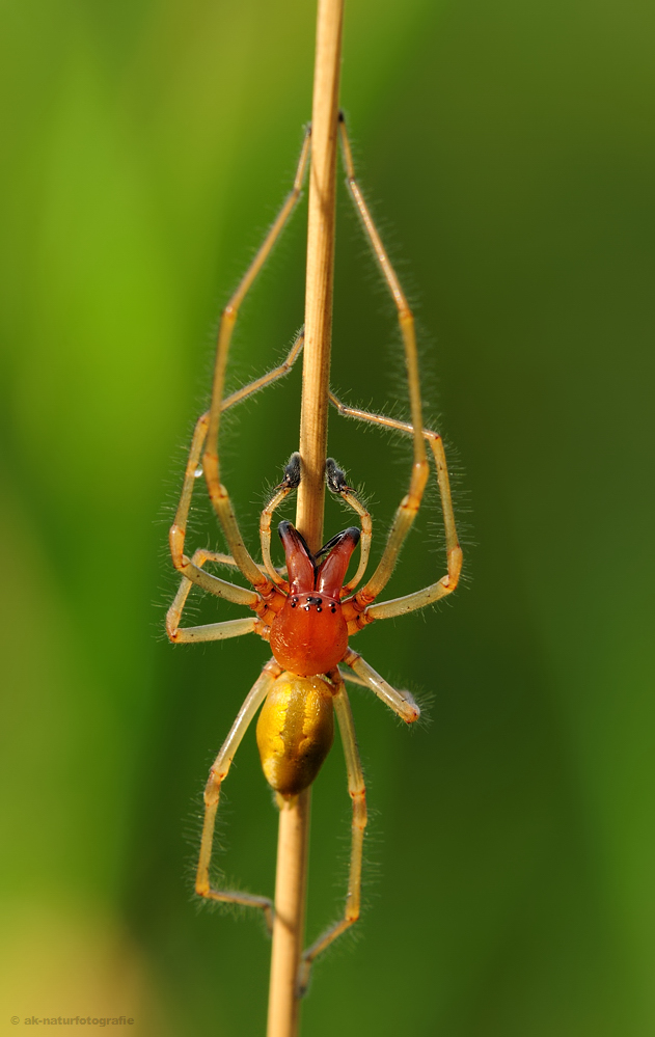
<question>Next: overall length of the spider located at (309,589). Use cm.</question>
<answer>Approx. 5.4 centimeters</answer>
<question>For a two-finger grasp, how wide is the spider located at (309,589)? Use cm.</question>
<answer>Approx. 1.7 centimeters</answer>
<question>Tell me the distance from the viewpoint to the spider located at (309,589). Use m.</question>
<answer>Approx. 0.078 meters</answer>
